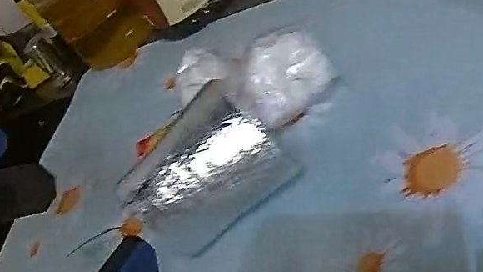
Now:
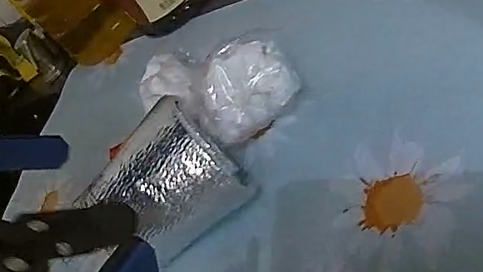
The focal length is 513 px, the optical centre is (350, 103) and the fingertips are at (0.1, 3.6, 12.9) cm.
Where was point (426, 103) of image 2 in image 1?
[455, 84]
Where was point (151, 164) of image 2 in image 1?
[201, 143]
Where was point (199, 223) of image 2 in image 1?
[245, 200]
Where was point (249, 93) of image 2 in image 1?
[290, 79]
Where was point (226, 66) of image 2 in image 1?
[268, 54]
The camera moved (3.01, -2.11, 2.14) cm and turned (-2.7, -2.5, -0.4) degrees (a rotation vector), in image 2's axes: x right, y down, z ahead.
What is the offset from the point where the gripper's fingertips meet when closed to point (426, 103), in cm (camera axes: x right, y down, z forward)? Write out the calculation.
In image 1: (455, 84)
Lens distortion: small
Without the rotation = (455, 84) rotated by (2.7, 2.5, 0.4) degrees = (479, 60)
Disparity in x = 479 - 426 = 53 px
Pixels from centre = 479 - 350 = 129 px
Depth = (focal length * move right - pixels from centre * move ahead) / disparity = (513 * 3.01 - 129 * 2.14) / 53 = (1544.13 - 276.06) / 53 = 1268.07 / 53 = 23.9 cm
Right of the camera = (x - centre x) * depth / focal length = (426 - 350) * 23.9 / 513 = 3.5 cm
Down from the camera = (y - centre y) * depth / focal length = (103 - 103) * 23.9 / 513 = 0.0 cm
From the fingertips = (right, down, depth) - fingertips = (3.5, 0.0, 23.9) - (0.1, 3.6, 12.9) = (3.4, -3.6, 11.0) cm
Between the fingers? no
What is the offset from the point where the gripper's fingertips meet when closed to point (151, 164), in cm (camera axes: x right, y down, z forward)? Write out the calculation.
In image 1: (201, 143)
Lens distortion: too large to triangulate
Depth ≈ 22.1 cm
Right of the camera ≈ -9.1 cm
Down from the camera ≈ 2.8 cm
From the fingertips = (right, down, depth) - fingertips = (-9.1, 2.8, 22.1) - (0.1, 3.6, 12.9) = (-9.2, -0.8, 9.2) cm
Between the fingers? no
